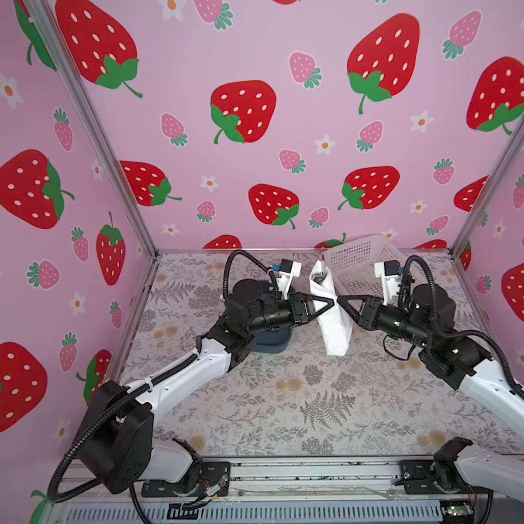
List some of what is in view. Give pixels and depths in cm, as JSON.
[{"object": "teal plastic tray", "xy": [275, 342], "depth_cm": 91.4}]
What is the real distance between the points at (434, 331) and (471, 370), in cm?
8.1
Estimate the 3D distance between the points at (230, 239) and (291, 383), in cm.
61.8
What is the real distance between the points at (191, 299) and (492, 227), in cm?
105.1
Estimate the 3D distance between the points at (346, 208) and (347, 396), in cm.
63.5
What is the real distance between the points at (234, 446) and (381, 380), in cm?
43.8
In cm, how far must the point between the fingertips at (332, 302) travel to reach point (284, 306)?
11.2
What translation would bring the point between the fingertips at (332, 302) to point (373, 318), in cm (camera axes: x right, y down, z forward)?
6.7, 2.5, -8.7
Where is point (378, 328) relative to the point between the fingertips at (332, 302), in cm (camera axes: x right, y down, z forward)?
8.5, 4.7, -5.9
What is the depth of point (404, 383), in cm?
90.8
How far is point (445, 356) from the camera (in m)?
0.532
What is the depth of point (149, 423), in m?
0.428
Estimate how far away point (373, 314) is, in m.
0.616
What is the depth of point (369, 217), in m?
1.164
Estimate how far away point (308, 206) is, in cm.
114.1
